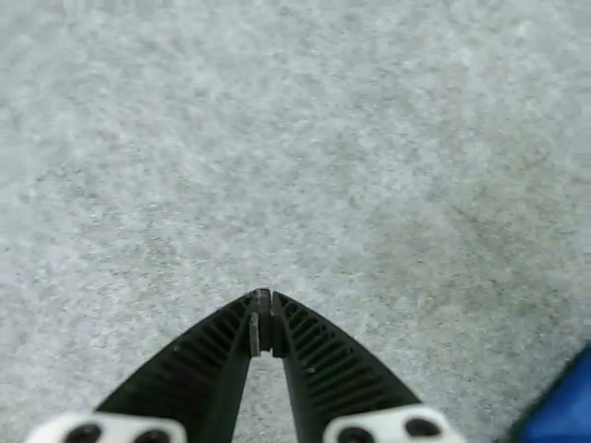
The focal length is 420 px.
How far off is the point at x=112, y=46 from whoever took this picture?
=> In camera coordinates, the point at x=112, y=46 has a depth of 185 mm.
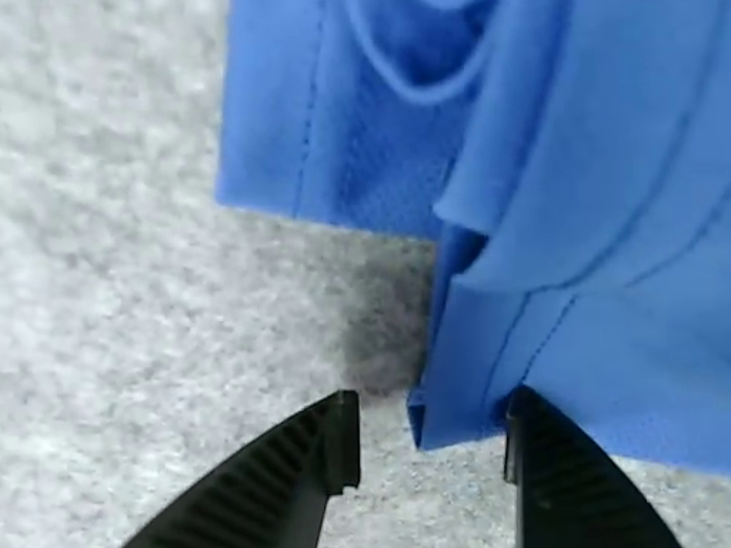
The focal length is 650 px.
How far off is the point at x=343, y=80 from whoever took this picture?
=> In camera coordinates, the point at x=343, y=80 has a depth of 80 mm.
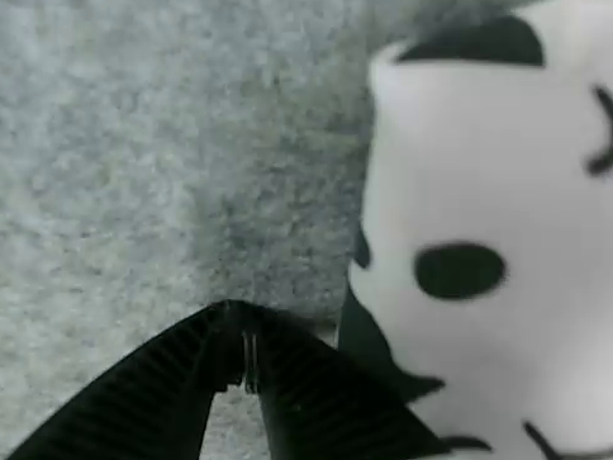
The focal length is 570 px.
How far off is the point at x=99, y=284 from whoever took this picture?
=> In camera coordinates, the point at x=99, y=284 has a depth of 111 mm.
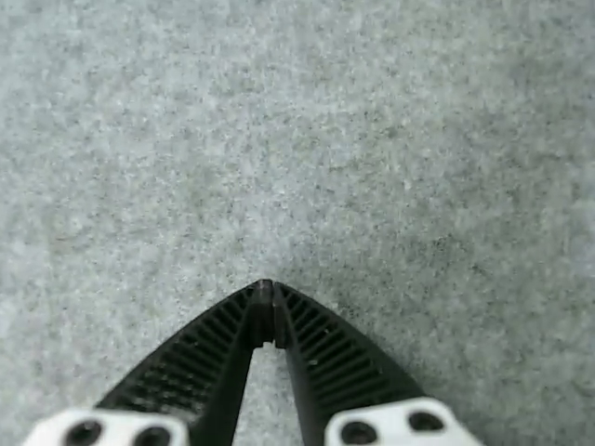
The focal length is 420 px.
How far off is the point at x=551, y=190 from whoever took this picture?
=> In camera coordinates, the point at x=551, y=190 has a depth of 125 mm.
